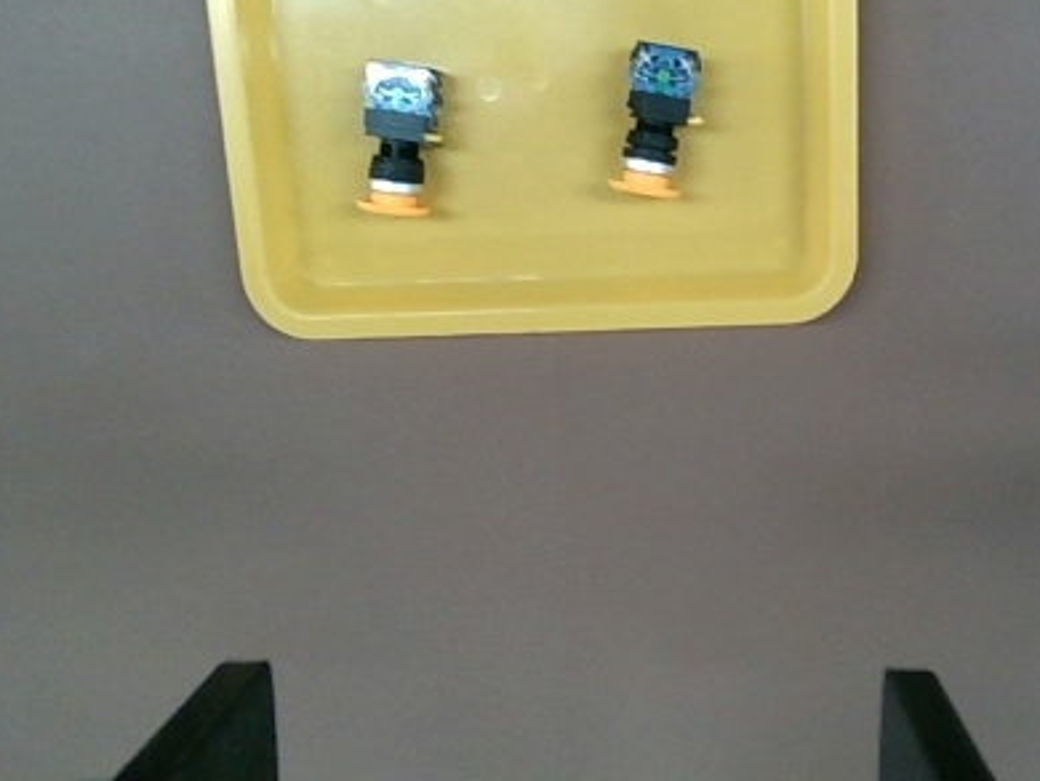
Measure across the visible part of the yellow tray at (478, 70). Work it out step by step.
Real span ≈ 33.0 cm
Edges: (221, 80), (855, 57)
Span in the image = sqrt((855 - 221)^2 + (80 - 57)^2) = 634 px
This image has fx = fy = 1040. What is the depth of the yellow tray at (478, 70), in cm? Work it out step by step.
Distance = focal length * real span / span in the image = 1040 * 33.0 / 634 = 54.1 cm
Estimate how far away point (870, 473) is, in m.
0.597
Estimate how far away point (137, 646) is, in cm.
64.1
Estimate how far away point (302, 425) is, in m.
0.606
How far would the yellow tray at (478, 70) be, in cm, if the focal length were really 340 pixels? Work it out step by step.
Distance = focal length * real span / span in the image = 340 * 33.0 / 634 = 17.7 cm
